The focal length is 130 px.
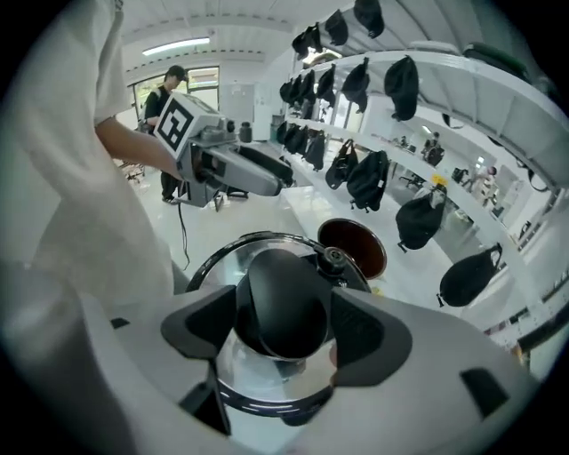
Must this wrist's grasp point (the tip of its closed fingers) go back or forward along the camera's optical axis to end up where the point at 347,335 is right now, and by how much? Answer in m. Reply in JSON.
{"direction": "back", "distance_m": 0.048}

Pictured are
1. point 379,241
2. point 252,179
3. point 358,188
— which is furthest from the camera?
point 358,188

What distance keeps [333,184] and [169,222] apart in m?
1.803

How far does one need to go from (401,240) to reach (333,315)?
1.966ft

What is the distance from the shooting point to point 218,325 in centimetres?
6.2

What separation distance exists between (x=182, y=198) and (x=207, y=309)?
0.206 metres

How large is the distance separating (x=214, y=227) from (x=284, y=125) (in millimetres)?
1300

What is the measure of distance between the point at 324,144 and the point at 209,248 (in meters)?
1.318

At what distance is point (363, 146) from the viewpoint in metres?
0.529

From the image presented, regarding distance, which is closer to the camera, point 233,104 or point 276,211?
point 276,211

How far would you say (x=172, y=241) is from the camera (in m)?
1.188

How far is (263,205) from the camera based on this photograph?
1.767 m

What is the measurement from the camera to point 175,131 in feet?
0.386

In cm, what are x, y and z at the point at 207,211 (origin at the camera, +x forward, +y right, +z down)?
(156.6, -94.9, -16.4)

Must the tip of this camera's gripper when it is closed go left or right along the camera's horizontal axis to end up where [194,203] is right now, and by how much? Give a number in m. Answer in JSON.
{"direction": "left", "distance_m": 0.136}

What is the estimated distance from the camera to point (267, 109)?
130.16 inches

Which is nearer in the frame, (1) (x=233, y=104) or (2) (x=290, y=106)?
(2) (x=290, y=106)

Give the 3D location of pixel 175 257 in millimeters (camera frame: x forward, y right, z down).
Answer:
(1078, -1036, 322)

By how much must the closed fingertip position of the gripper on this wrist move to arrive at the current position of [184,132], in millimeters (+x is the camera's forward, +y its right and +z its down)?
(10, -107, -159)

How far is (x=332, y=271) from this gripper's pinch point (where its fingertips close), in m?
0.073

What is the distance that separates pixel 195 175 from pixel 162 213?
197.5 cm

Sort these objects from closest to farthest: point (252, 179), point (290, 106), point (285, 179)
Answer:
point (252, 179)
point (285, 179)
point (290, 106)

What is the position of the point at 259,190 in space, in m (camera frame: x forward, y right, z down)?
(0.147, -0.026, -0.038)

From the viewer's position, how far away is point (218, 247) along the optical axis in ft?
4.050

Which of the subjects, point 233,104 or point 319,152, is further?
point 233,104

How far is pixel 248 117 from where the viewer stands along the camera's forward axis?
324.0 cm

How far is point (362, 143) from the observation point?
0.524 m
